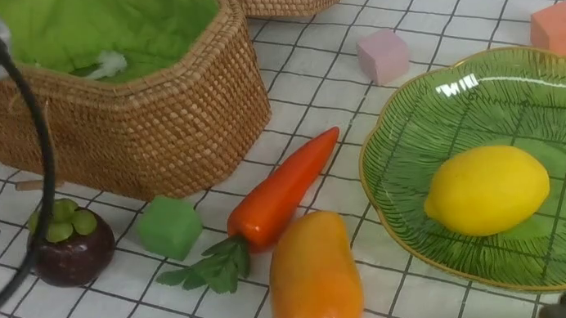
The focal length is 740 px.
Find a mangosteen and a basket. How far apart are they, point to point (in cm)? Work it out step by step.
Mangosteen: pixel (75, 253), depth ≈ 56.7 cm
Basket: pixel (155, 134), depth ≈ 58.1 cm
Offset in the image plane ≈ 10.8 cm
Depth offset = 58.1 − 56.7 = 1.4 cm
Straight-line distance = √(offset in the image plane² + depth offset²) = √(10.8² + 1.4²) = 10.9 cm
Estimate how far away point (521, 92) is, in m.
0.650
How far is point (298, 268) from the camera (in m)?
0.510
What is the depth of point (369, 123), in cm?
67.5
